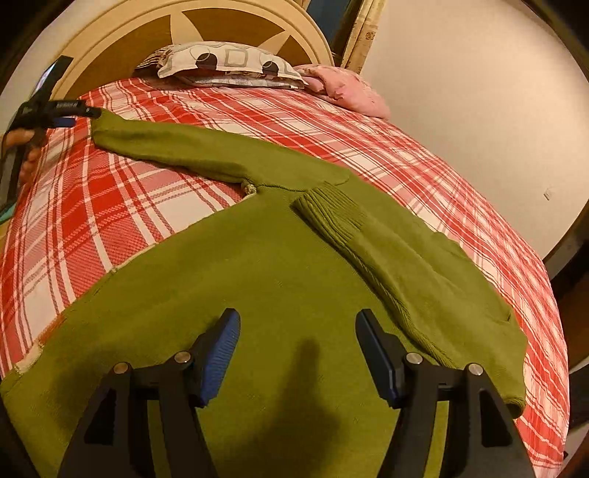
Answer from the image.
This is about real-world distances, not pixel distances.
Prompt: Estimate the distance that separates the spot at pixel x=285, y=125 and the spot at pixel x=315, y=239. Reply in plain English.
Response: 12.7 inches

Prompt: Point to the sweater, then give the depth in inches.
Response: x=239, y=294, 5.4 inches

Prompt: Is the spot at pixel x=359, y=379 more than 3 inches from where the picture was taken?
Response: yes

